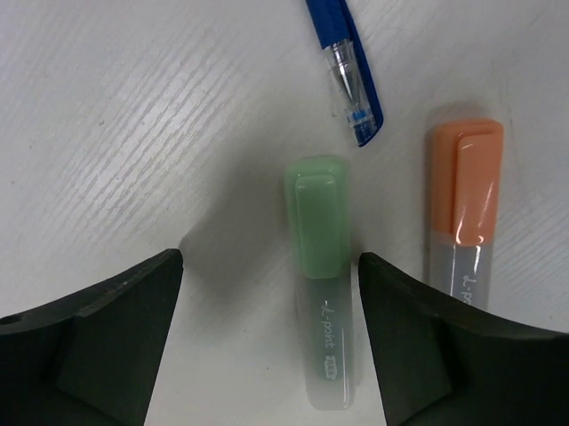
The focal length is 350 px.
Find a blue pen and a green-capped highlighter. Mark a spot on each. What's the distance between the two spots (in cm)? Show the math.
Blue pen: pixel (334, 26), depth: about 11.3 cm
Green-capped highlighter: pixel (315, 181), depth: about 12.4 cm
Difference in the image plane: about 5.0 cm
Depth difference = 12.4 - 11.3 = 1.1 cm
Distance = sqrt(difference in the image plane^2 + depth difference^2) = sqrt(5.0^2 + 1.1^2) = 5.1 cm
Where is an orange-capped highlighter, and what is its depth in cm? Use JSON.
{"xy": [468, 145], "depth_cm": 11.7}
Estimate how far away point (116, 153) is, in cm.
13.6
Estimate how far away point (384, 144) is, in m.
0.131
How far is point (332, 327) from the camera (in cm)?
14.8
